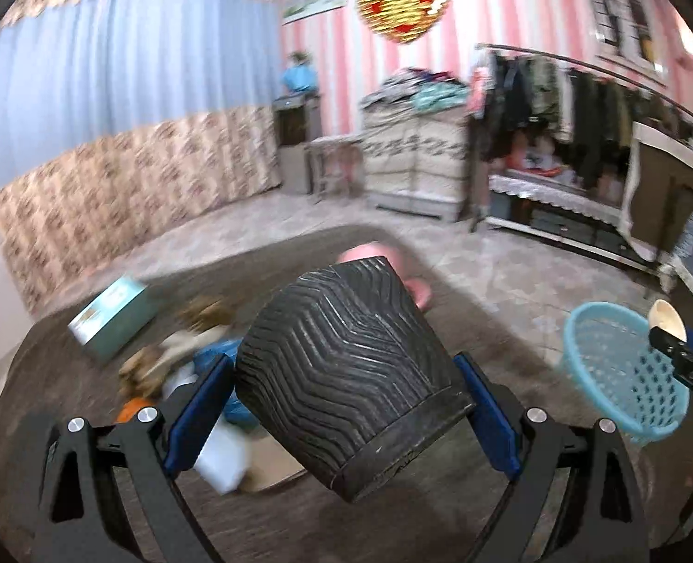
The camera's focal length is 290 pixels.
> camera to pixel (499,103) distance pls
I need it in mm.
1286 mm
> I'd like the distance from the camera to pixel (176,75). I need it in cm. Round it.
159 cm
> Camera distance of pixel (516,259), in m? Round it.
1.47 m
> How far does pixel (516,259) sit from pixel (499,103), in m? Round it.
0.95 m
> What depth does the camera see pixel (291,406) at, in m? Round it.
0.08 m
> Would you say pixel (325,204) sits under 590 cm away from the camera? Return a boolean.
true
